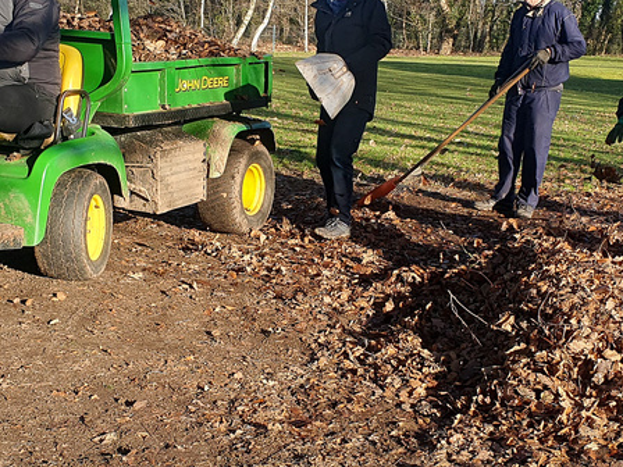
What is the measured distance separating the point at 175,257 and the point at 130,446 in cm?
304

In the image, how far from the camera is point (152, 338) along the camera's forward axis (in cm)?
530

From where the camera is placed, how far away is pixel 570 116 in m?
17.8

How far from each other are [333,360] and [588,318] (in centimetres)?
135

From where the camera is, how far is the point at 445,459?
401cm

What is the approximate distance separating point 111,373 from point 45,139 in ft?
5.36

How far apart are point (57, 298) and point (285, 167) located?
545 cm

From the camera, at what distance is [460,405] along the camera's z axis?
14.9ft

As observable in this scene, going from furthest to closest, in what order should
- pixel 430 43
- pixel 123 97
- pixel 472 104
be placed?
pixel 430 43
pixel 472 104
pixel 123 97

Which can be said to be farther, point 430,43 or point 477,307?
point 430,43

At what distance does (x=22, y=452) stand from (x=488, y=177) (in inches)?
303

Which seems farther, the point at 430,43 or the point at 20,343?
the point at 430,43

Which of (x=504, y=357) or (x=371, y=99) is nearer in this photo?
(x=504, y=357)

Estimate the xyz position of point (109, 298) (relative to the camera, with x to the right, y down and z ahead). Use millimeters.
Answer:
(-1236, 396, 5895)

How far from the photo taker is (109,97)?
246 inches

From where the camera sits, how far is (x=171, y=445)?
4042mm

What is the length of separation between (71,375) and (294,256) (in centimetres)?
273

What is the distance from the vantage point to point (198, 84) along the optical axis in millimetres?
7112

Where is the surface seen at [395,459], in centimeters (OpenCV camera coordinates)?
(35, 95, 402)

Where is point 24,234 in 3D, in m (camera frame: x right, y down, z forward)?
(-1.60, 0.00, 5.40)

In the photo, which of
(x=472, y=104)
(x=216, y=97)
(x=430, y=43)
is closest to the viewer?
(x=216, y=97)

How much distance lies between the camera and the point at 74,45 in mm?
6491

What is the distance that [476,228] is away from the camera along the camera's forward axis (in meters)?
8.22
